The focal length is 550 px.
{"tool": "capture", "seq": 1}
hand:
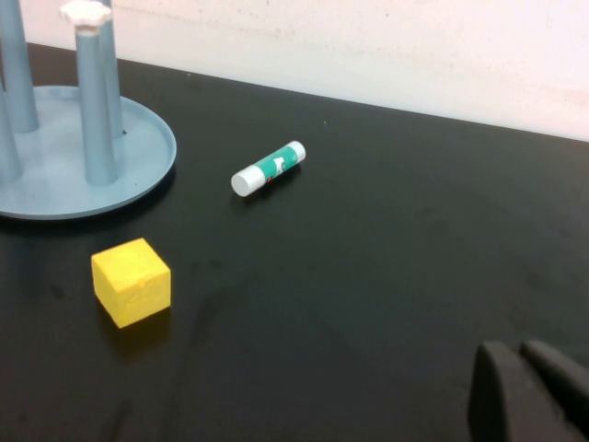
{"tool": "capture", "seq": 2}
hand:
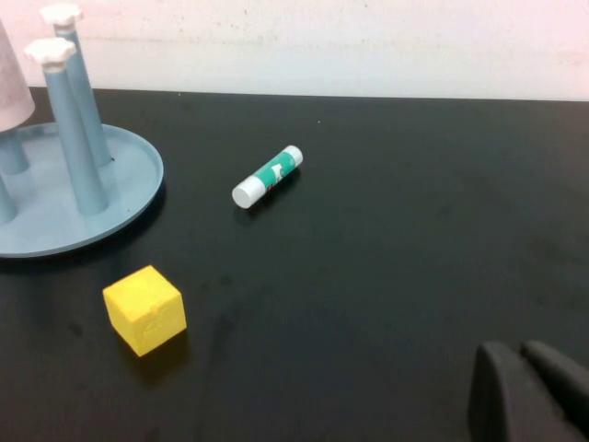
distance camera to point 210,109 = 596 millimeters
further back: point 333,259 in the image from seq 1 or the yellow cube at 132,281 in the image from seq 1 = point 333,259 in the image from seq 1
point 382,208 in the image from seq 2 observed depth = 471 millimeters
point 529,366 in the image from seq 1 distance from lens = 100 millimeters
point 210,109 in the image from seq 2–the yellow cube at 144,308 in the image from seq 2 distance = 316 millimeters
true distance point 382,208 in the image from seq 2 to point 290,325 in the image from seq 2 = 152 millimeters
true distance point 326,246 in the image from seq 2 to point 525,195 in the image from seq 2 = 194 millimeters
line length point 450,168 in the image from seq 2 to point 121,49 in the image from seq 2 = 380 millimeters
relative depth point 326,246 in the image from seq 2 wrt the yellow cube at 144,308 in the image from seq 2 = 97 millimeters
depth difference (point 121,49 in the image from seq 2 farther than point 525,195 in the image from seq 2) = 130 millimeters
